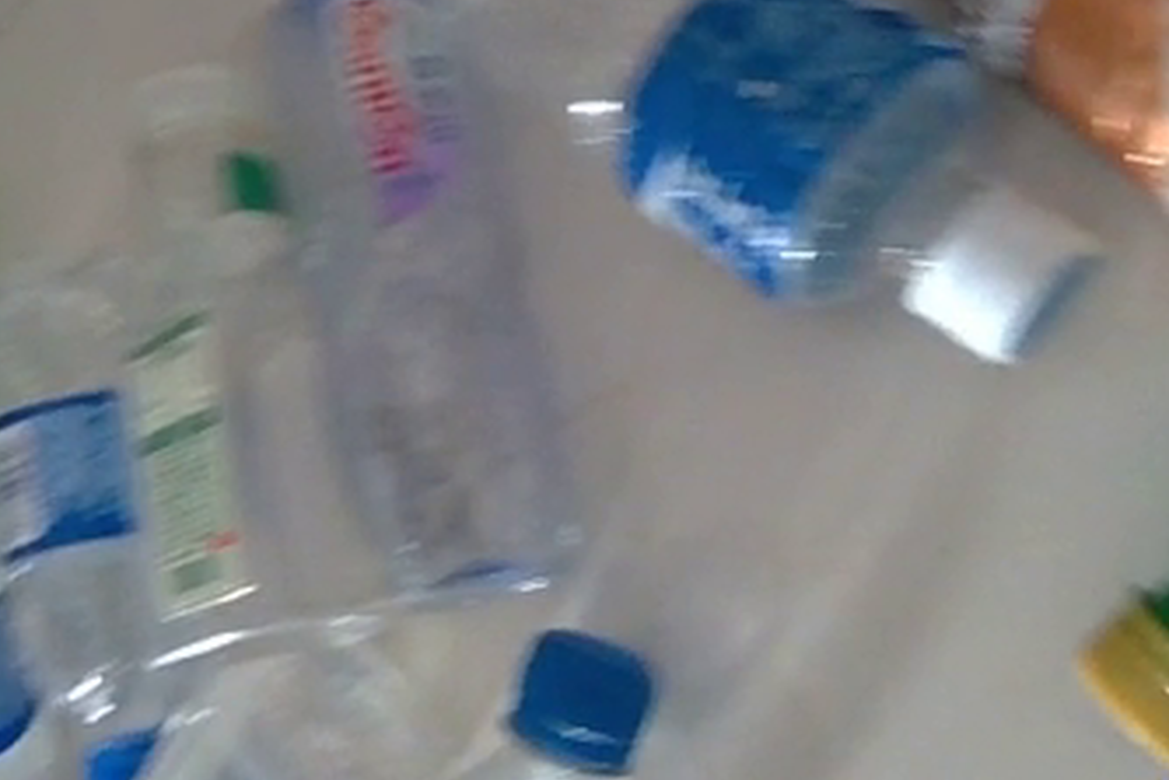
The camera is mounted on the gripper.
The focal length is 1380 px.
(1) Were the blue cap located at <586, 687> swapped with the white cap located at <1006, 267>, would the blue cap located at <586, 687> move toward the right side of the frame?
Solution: yes
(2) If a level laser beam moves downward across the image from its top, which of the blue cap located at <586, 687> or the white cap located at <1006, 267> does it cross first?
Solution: the white cap
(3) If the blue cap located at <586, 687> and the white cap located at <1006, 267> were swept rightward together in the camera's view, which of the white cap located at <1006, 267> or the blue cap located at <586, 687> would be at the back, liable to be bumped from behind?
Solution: the blue cap
